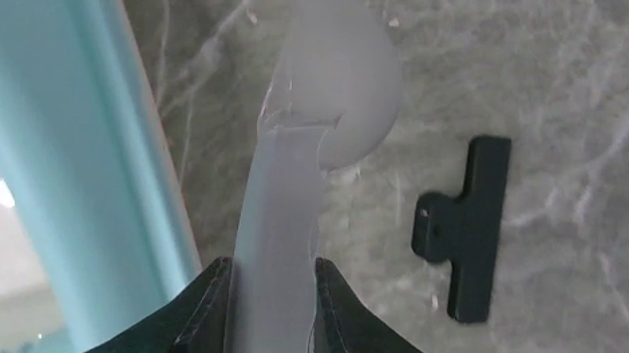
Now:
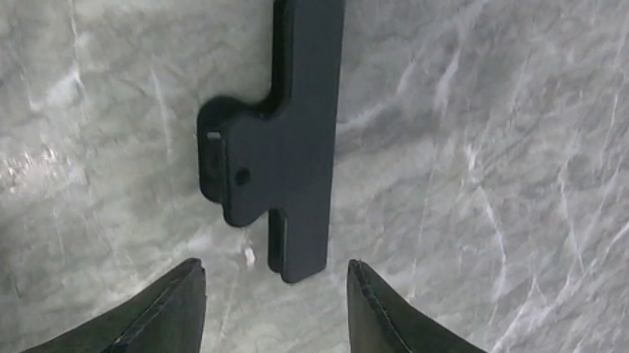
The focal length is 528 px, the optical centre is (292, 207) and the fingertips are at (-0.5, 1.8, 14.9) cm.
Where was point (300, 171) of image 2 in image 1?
[474, 241]
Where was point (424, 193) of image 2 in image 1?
[567, 284]
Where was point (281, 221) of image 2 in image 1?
[459, 270]
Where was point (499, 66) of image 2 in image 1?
[623, 199]
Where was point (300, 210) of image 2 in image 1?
[472, 267]
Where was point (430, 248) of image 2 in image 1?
[573, 332]
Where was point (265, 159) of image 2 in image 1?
[452, 226]
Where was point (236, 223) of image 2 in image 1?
[428, 259]
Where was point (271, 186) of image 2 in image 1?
[454, 243]
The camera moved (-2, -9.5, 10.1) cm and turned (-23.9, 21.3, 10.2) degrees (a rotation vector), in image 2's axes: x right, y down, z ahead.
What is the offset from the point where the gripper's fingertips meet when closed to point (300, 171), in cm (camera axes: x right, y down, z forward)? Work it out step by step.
In image 1: (474, 241)
Lens distortion: small
With the camera's turn undone = (474, 241) rotated by (23.9, -21.3, -10.2) degrees = (257, -1)
Shift in y = -1 - 171 = -172 px
Pixels from centre = -1 - 207 = -208 px
Depth = (focal length × move down - pixels from centre × move ahead) / shift = (528 × (-9.5) - (-208) × 10.1) / (-172) = (-5016 - (-2100.8)) / (-172) = -2915.2 / (-172) = 16.9 cm
Right of the camera = (x - centre x) × depth / focal length = (300 - 292) × 16.9 / 528 = 0.3 cm
Down from the camera = (y - centre y) × depth / focal length = (171 - 207) × 16.9 / 528 = -1.2 cm
From the fingertips = (right, down, depth) - fingertips = (0.3, -1.2, 16.9) - (-0.5, 1.8, 14.9) = (0.8, -3.0, 2.0) cm
Would closing now pinch that exact spot? no
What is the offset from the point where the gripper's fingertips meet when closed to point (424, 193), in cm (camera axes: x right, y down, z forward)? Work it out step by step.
In image 1: (567, 284)
Lens distortion: small
With the camera's turn undone = (567, 284) rotated by (23.9, -21.3, -10.2) degrees = (343, 32)
Shift in y = 32 - 193 = -161 px
Pixels from centre = 32 - 207 = -175 px
Depth = (focal length × move down - pixels from centre × move ahead) / shift = (528 × (-9.5) - (-175) × 10.1) / (-161) = (-5016 - (-1767.5)) / (-161) = -3248.5 / (-161) = 20.2 cm
Right of the camera = (x - centre x) × depth / focal length = (424 - 292) × 20.2 / 528 = 5.0 cm
Down from the camera = (y - centre y) × depth / focal length = (193 - 207) × 20.2 / 528 = -0.5 cm
From the fingertips = (right, down, depth) - fingertips = (5.0, -0.5, 20.2) - (-0.5, 1.8, 14.9) = (5.5, -2.3, 5.3) cm
Would closing now pinch that exact spot? no
